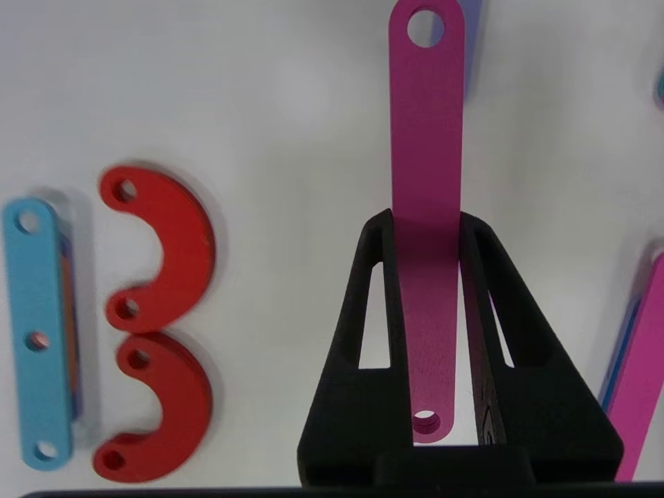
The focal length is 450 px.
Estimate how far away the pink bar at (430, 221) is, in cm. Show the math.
True size: about 1.8 cm
Edge pixels: (393, 221), (459, 221)
Size in the image = 459 - 393 = 66 px
Depth = focal length * true size / size in the image = 450 * 1.8 / 66 = 12.3 cm
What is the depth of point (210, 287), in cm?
19.6
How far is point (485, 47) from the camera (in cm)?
18.6
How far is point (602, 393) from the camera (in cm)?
21.0
